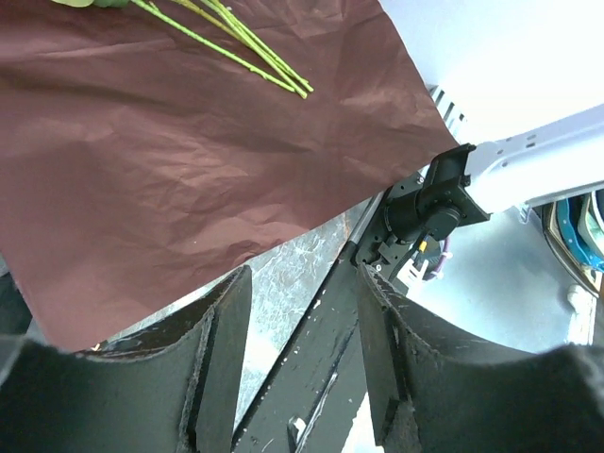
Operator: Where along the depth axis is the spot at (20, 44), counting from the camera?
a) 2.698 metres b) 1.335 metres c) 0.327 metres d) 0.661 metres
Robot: c
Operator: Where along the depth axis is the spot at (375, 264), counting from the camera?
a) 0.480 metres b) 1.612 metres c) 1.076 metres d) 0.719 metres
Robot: a
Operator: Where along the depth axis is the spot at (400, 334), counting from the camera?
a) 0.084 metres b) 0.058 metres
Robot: a
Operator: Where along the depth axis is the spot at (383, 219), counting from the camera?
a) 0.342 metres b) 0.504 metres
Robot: b
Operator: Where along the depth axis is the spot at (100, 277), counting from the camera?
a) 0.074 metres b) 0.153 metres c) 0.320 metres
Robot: c
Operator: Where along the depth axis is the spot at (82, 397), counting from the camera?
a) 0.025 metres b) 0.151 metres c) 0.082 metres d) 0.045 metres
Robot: d
